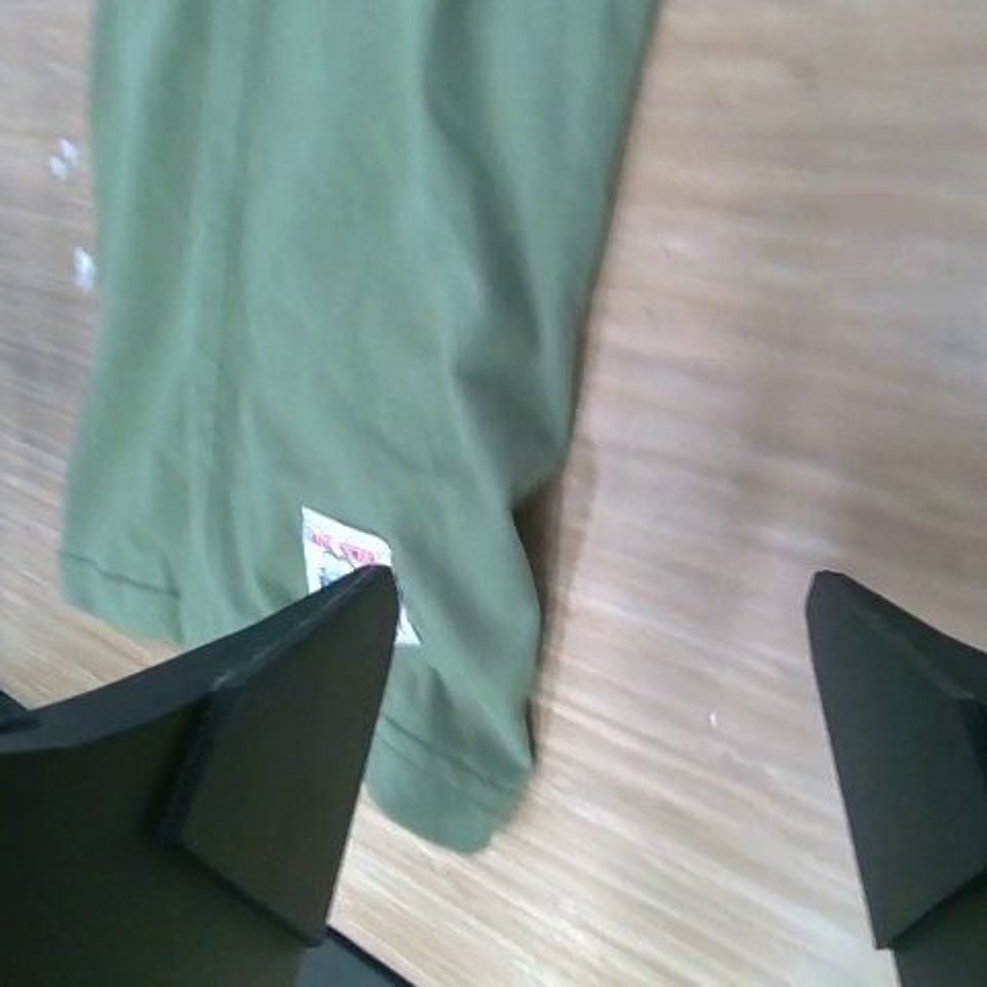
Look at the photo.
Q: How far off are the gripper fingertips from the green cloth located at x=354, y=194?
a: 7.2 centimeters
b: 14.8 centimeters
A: b
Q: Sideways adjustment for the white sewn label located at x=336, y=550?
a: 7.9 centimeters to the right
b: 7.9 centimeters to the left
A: b
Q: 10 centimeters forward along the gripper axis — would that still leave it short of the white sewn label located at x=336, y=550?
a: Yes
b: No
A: b
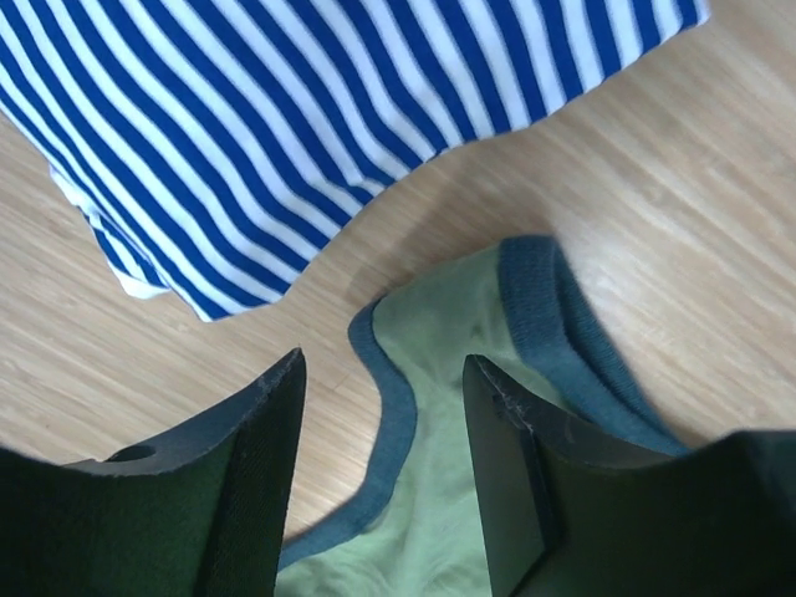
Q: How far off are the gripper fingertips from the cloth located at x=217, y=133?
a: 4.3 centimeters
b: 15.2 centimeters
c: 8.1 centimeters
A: c
